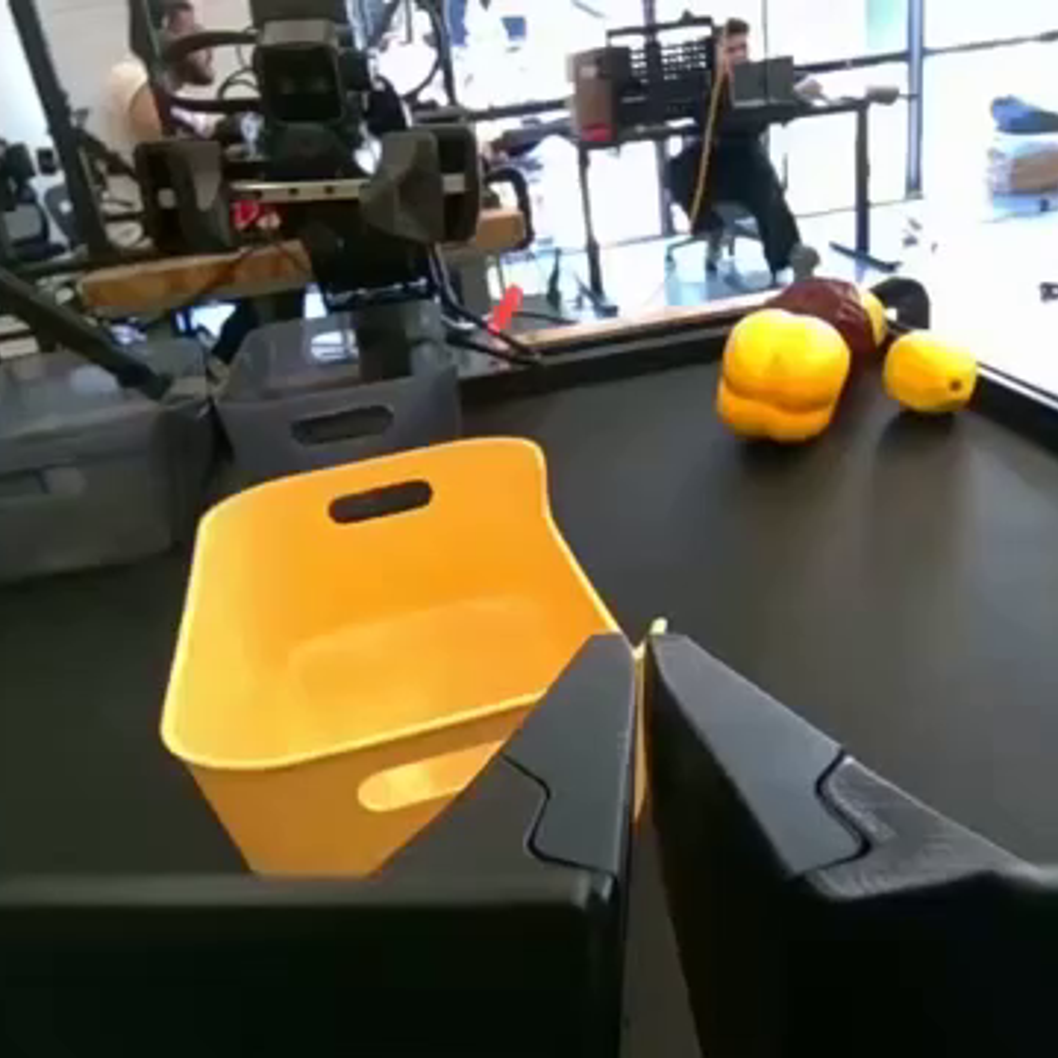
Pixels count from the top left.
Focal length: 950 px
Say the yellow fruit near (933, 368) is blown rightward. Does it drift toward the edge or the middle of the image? the edge
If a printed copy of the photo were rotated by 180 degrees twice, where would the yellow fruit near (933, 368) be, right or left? right
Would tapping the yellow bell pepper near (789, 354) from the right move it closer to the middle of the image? yes
